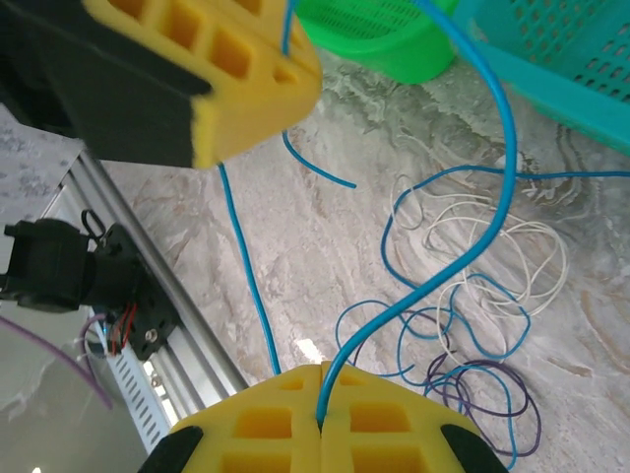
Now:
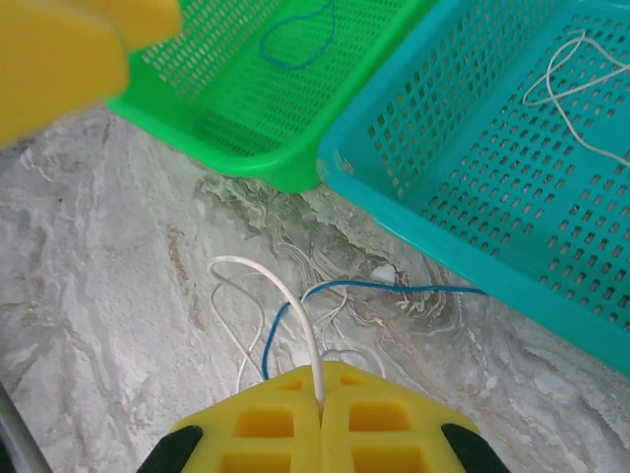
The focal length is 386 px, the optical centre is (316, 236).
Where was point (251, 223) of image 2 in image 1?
[370, 117]
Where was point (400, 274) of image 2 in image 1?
[528, 161]
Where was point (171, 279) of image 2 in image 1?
[295, 173]
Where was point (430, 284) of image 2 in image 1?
[564, 170]
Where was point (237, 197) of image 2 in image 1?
[355, 93]
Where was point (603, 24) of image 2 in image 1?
out of view
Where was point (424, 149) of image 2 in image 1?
[573, 17]
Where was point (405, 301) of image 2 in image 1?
[532, 188]
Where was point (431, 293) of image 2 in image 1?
[564, 180]
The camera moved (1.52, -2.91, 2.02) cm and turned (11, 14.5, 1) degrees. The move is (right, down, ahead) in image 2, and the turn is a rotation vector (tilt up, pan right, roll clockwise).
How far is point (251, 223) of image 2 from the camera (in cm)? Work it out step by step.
In image 1: (370, 117)
Lens distortion: small
Without the rotation = (370, 117) rotated by (-11, -14.5, -1) degrees = (270, 195)
Shift in y = 195 − 223 = -28 px
Pixels from centre = 195 − 236 = -41 px
Depth = (focal length × move down − pixels from centre × move ahead) / shift = (386 × (-2.91) − (-41) × 2.02) / (-28) = (-1123.26 − (-82.82)) / (-28) = -1040.44 / (-28) = 37.2 cm
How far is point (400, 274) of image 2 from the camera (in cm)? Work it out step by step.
In image 1: (528, 161)
Lens distortion: small
Without the rotation = (528, 161) rotated by (-11, -14.5, -1) degrees = (411, 237)
Shift in y = 237 − 274 = -37 px
Pixels from centre = 237 − 236 = 1 px
Depth = (focal length × move down − pixels from centre × move ahead) / shift = (386 × (-2.91) − 1 × 2.02) / (-37) = (-1123.26 − 2.02) / (-37) = -1125.28 / (-37) = 30.4 cm
